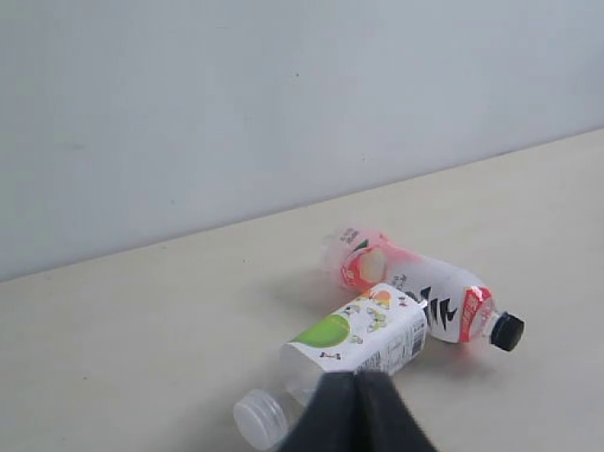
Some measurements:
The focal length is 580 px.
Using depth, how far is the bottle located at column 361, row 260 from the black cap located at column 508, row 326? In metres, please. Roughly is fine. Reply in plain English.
The vector from the bottle located at column 361, row 260 to the black cap located at column 508, row 326 has a length of 0.15 metres.
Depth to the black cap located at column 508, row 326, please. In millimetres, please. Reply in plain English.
The depth of the black cap located at column 508, row 326 is 499 millimetres.
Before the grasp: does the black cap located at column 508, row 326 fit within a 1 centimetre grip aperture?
no
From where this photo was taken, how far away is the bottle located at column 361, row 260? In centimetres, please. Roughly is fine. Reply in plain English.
The bottle located at column 361, row 260 lies at roughly 55 centimetres from the camera.
